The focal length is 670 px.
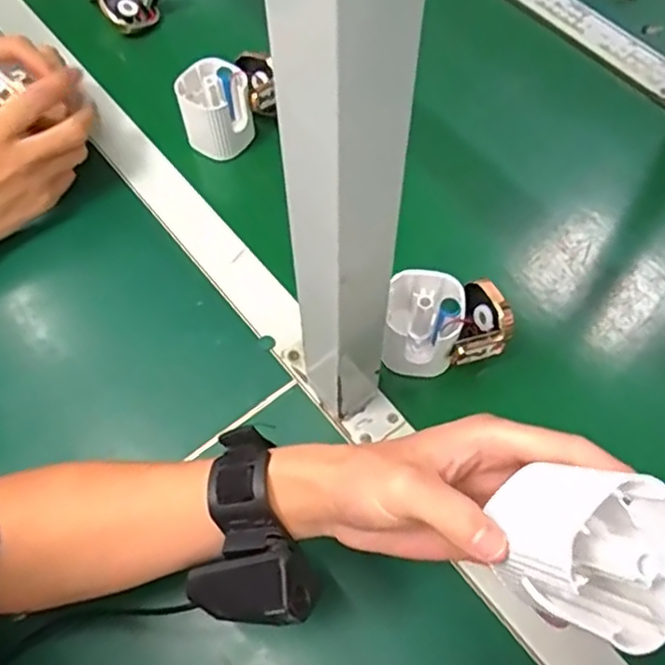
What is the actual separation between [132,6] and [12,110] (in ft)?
0.831

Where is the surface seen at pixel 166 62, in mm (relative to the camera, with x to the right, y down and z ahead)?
(-184, -301, 750)

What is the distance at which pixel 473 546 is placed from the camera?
26.4 cm

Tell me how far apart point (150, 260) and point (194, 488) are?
245mm

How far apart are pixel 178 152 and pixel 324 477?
1.860ft

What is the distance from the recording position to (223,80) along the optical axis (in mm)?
590

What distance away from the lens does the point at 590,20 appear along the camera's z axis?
69.7cm

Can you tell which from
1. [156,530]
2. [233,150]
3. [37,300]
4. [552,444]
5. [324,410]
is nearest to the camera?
[552,444]

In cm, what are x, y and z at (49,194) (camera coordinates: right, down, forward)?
(-23.6, -11.5, 56.2)

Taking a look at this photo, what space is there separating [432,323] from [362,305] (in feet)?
0.459

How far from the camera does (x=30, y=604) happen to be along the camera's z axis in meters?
0.389

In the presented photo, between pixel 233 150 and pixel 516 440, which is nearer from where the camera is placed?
pixel 516 440

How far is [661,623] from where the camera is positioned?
0.241m

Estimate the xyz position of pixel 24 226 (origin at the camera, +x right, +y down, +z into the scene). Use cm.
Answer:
(-25.9, -8.9, 56.7)

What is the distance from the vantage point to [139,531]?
36.8cm

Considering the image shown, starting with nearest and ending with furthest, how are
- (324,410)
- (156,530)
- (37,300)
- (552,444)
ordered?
(552,444), (156,530), (324,410), (37,300)

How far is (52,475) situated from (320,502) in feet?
0.543

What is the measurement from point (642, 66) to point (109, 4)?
54.1 cm

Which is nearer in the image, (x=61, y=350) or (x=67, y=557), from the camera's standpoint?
(x=67, y=557)

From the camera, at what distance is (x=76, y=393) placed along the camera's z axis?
20.28 inches

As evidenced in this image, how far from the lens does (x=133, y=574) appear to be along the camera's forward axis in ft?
1.252

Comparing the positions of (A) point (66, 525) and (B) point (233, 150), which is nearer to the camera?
(A) point (66, 525)

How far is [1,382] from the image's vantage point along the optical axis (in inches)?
20.39
